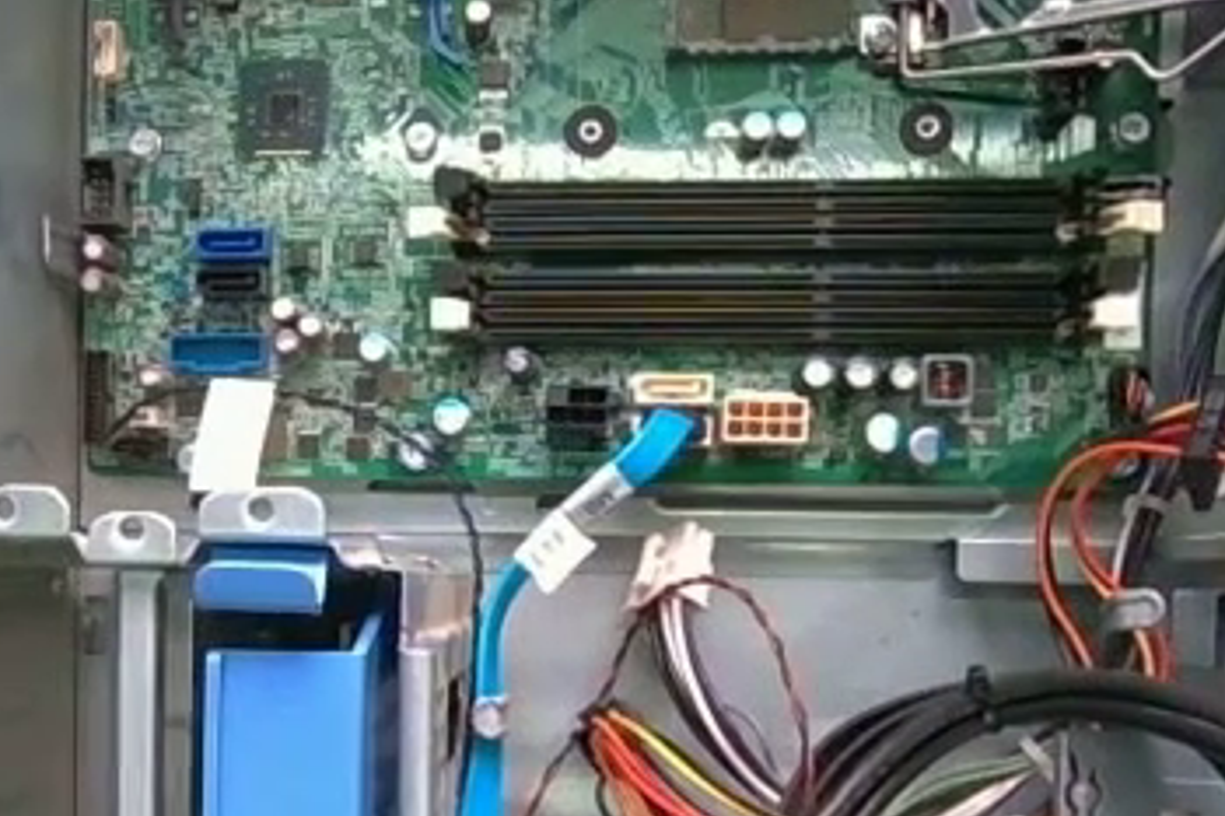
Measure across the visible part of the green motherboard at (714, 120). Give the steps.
Real size ≈ 24.3 cm
Edges: (90, 112), (1165, 127)
Size in the image = √((1165 − 90)² + (127 − 112)²) = 1075 px
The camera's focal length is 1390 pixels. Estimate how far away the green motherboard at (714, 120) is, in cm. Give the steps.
Distance from the camera = focal length × real size / size in the image = 1390 × 24.3 / 1075 = 31.4 cm
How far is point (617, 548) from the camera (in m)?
0.33
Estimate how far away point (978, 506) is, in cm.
31.7
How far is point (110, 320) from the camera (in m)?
0.33
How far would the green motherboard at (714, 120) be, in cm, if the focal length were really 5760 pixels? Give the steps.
Distance from the camera = focal length × real size / size in the image = 5760 × 24.3 / 1075 = 130.2 cm
